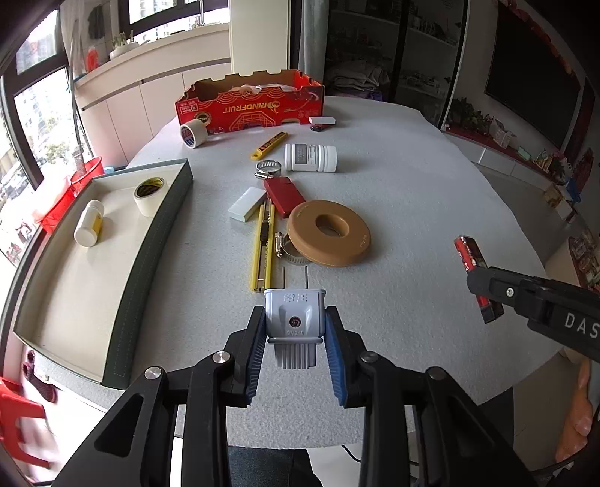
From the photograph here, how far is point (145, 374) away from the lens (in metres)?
0.063

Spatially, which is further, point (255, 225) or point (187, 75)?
point (187, 75)

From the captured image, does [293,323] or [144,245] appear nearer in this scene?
[293,323]

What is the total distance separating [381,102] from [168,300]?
76.7cm

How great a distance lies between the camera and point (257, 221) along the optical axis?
0.253 m

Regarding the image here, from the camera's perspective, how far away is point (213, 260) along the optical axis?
0.220 m

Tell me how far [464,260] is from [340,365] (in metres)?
0.126

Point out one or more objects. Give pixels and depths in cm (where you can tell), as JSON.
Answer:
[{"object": "green-rimmed tray", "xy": [150, 240], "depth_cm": 20.1}, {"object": "grey two-pin plug", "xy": [294, 315], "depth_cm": 11.0}, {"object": "red flat case", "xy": [283, 197], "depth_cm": 25.8}, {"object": "white block", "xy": [248, 204], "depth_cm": 25.3}, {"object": "yellow utility knife", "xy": [263, 247], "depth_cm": 22.5}, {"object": "tape roll", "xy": [149, 191]}]

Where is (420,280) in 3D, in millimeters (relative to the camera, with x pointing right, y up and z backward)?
(129, -25, -211)

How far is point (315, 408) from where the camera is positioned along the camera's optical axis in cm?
14.3

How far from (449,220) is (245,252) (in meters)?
0.272

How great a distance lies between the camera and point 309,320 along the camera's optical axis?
0.109 m

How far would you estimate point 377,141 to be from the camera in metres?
0.392

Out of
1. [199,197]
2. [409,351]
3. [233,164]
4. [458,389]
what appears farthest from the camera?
[233,164]

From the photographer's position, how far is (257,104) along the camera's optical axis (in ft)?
1.207

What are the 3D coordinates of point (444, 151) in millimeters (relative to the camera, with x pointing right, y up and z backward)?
(344, 241, -407)

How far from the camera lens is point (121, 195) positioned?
281 mm

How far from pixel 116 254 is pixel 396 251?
32.0 cm
